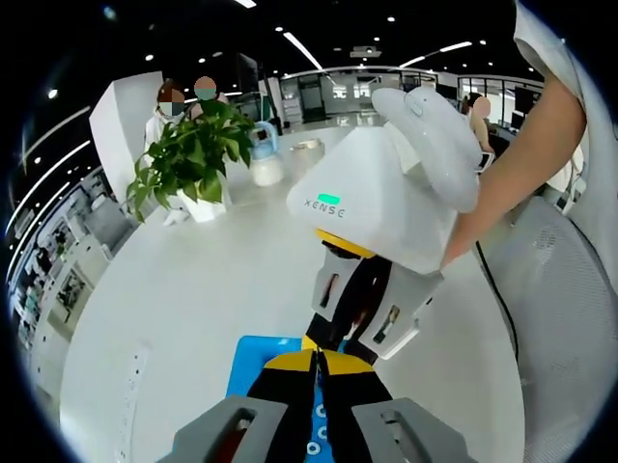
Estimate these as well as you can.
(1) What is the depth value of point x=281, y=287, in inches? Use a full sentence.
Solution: Point x=281, y=287 sits 12.3in from the camera.
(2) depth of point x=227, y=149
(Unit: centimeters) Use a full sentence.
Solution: The range from the camera to point x=227, y=149 is 42.3cm.
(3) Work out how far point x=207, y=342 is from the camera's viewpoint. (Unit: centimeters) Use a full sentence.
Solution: Looking through the camera, point x=207, y=342 is about 25.1cm away.
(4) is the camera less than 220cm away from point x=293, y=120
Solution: No
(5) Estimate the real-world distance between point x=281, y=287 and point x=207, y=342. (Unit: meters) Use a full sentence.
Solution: Measured in 3D, the distance from point x=281, y=287 to point x=207, y=342 is 0.151m.
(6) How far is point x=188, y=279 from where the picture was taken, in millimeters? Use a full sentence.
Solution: The estimated depth of point x=188, y=279 from the camera is 361mm.
